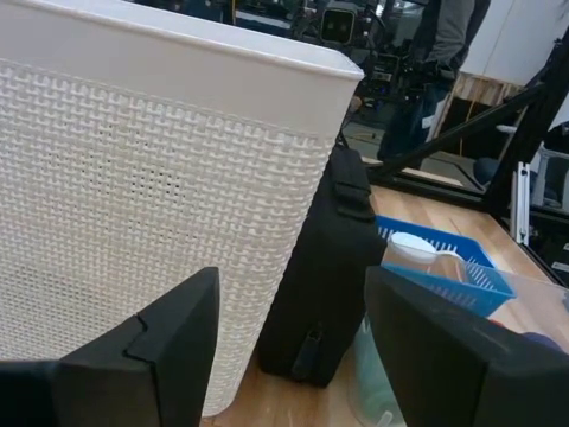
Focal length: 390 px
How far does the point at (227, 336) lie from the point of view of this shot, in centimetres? I'd estimate 19.5 centimetres.
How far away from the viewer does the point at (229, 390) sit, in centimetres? It's 22.5 centimetres away.
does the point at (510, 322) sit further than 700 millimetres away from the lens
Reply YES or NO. NO.
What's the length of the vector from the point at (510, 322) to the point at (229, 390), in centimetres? Close to 34.5 centimetres.
